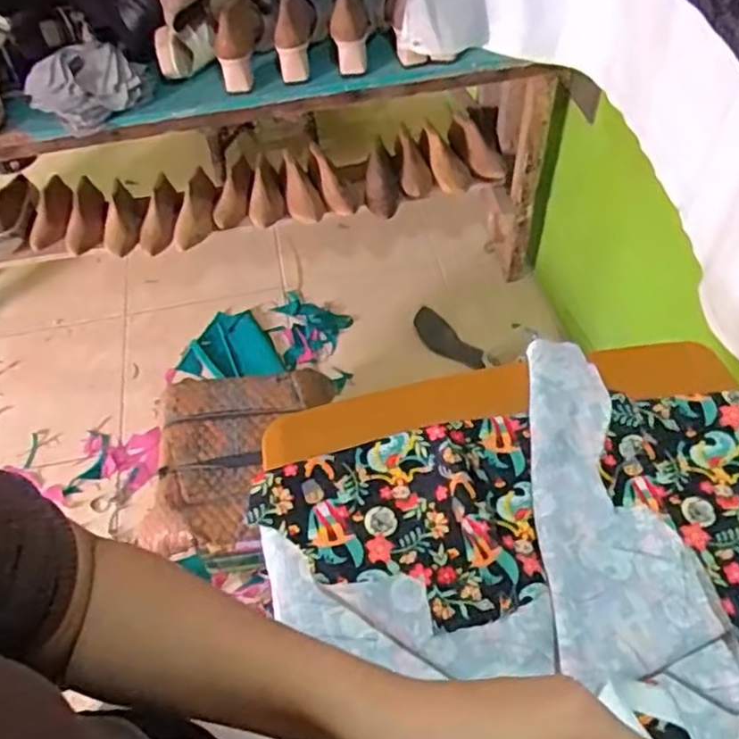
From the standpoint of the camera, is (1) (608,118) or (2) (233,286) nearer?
(1) (608,118)

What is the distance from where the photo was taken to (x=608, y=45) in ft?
3.692

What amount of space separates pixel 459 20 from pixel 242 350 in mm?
851

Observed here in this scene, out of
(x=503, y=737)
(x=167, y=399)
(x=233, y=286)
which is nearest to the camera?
(x=503, y=737)

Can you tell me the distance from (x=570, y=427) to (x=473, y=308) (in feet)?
3.691

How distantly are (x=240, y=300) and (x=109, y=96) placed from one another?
0.656 metres

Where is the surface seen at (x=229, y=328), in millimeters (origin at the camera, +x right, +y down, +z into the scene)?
(-333, -97, 1653)

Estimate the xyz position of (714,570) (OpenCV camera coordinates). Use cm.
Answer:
(28.3, 16.5, 57.5)

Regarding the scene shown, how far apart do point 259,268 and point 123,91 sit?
0.621 metres

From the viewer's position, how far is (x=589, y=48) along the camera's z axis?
1.147m

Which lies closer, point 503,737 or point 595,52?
point 503,737

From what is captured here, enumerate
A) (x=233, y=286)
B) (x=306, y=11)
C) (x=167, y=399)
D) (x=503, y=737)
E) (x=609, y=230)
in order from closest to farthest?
(x=503, y=737)
(x=306, y=11)
(x=167, y=399)
(x=609, y=230)
(x=233, y=286)

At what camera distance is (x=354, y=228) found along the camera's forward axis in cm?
169.1

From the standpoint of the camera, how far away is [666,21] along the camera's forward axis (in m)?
0.968

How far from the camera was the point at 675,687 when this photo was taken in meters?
0.519

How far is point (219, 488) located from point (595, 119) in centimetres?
94.4

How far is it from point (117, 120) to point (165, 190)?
48.0cm

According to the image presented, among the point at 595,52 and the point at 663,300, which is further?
the point at 663,300

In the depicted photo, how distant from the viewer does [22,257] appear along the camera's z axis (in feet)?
4.933

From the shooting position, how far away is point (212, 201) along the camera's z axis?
1569 mm

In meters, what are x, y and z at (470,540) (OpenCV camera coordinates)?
(0.083, 0.140, 0.572)

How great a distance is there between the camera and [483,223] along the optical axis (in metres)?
1.643

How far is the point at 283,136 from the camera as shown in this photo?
1.993m
